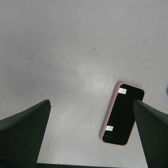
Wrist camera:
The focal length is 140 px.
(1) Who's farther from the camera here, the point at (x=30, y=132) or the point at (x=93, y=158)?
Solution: point at (x=93, y=158)
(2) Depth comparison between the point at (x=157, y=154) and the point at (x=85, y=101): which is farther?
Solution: point at (x=85, y=101)
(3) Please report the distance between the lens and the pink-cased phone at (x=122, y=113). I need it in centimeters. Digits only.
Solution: 31.8
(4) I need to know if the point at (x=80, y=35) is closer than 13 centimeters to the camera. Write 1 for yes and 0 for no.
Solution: 0
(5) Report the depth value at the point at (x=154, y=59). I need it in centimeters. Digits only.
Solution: 32.4
